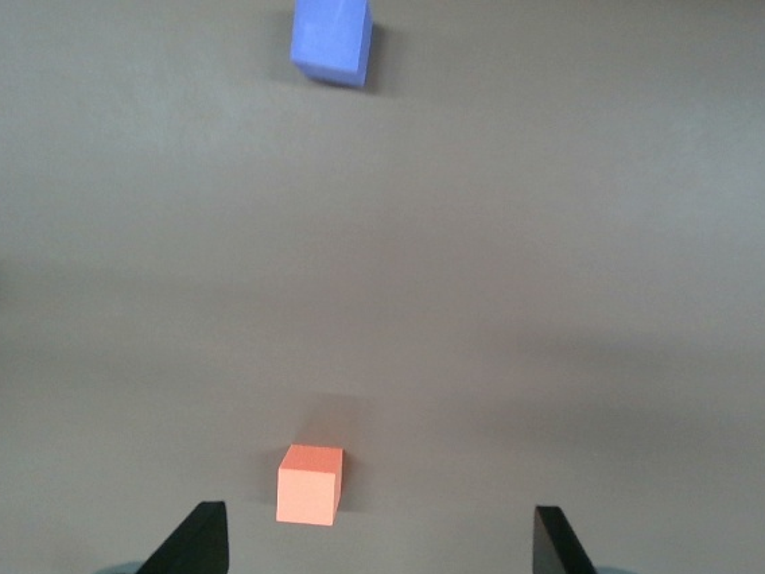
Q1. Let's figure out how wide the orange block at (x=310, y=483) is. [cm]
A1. 6.7 cm

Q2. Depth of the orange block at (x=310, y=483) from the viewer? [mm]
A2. 548 mm

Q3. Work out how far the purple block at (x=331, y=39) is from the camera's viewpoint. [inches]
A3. 17.9 in

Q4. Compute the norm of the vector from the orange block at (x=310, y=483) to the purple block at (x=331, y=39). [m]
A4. 0.429 m

